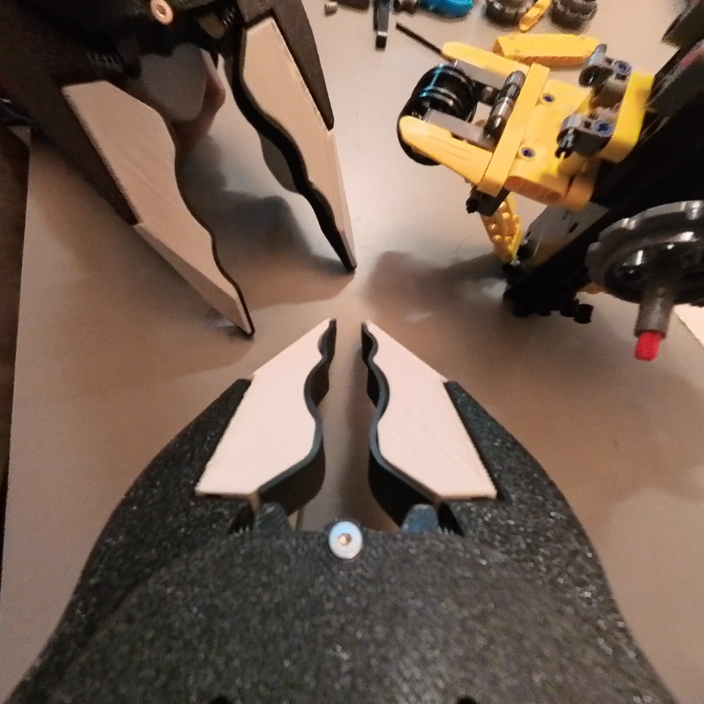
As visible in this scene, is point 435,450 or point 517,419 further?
point 517,419

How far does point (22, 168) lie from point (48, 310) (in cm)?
10.2

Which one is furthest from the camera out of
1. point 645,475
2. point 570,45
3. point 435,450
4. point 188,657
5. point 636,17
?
point 636,17

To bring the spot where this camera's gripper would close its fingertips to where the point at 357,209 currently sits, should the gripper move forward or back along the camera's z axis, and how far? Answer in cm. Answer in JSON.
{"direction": "forward", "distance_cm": 3.6}

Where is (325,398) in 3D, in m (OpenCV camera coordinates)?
(-0.014, 0.024, 0.153)

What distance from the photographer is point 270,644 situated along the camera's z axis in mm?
41

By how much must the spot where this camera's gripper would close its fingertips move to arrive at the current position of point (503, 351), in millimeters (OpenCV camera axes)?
(87, 14, 17)

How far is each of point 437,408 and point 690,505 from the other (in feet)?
0.582

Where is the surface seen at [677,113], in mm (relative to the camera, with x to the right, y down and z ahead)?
(96, -70, 87)

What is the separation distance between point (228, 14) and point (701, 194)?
0.171 metres

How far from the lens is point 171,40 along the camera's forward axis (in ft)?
0.352

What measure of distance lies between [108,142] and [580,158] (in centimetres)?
16.7

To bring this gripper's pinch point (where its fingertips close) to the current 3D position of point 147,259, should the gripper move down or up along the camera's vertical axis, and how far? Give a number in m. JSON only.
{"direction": "up", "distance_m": 0.037}

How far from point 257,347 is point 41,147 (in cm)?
18.5

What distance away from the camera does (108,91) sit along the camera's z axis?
0.098 m

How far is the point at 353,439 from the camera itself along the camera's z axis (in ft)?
0.488

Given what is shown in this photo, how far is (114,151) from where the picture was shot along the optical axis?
0.103 m

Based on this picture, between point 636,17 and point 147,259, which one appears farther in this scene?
point 636,17

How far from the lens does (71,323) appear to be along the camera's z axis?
0.152m

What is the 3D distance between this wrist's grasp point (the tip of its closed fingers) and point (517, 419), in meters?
0.103

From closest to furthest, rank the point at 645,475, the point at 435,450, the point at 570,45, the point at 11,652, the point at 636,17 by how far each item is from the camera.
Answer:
the point at 435,450, the point at 11,652, the point at 645,475, the point at 570,45, the point at 636,17

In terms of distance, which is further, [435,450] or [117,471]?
[117,471]

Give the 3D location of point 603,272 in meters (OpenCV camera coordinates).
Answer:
(0.083, -0.026, 0.098)

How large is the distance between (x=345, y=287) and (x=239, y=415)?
110mm

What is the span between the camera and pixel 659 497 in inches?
6.03

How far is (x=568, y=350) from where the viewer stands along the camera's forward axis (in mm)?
173

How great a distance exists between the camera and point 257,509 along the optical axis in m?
0.061
